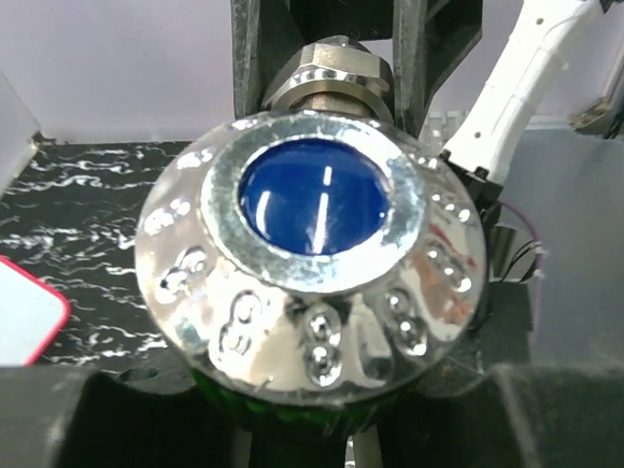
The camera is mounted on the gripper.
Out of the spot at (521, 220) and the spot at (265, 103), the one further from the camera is the spot at (521, 220).
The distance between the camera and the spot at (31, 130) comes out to 0.904 m.
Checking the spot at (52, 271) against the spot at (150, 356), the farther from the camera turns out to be the spot at (52, 271).
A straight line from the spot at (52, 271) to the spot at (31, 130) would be 0.381 m long.
